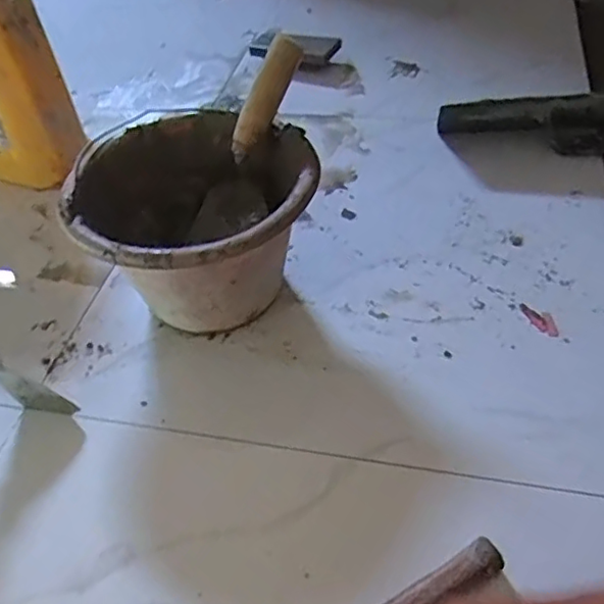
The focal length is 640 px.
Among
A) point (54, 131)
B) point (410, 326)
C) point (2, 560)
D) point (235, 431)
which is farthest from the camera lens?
point (54, 131)

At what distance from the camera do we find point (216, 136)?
0.76m

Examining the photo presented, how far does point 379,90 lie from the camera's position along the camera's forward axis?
1.06 m

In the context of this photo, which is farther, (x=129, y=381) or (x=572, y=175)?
(x=572, y=175)

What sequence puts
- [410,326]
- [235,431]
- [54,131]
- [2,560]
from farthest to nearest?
[54,131] > [410,326] > [235,431] > [2,560]

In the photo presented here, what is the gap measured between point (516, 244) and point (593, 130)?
23.6 cm

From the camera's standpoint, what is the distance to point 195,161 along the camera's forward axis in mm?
757

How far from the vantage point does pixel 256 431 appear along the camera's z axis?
24.11 inches

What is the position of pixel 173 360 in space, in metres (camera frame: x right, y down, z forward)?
(-0.137, 0.063, 0.679)

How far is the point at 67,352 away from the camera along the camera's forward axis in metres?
0.70

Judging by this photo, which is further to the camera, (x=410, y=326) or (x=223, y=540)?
(x=410, y=326)

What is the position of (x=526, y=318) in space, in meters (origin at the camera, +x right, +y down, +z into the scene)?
(0.240, 0.018, 0.680)

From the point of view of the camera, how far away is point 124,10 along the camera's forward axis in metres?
1.58

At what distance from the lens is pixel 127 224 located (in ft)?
2.31

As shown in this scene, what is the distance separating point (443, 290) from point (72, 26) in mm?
1384

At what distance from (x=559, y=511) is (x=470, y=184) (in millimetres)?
460

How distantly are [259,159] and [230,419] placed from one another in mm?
282

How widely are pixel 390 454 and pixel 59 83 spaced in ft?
2.16

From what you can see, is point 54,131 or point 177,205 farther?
point 54,131

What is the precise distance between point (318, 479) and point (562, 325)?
308mm

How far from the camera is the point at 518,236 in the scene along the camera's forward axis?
775 mm

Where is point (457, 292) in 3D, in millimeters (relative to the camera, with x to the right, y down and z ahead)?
(175, -11, 717)

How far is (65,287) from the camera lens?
30.58 inches
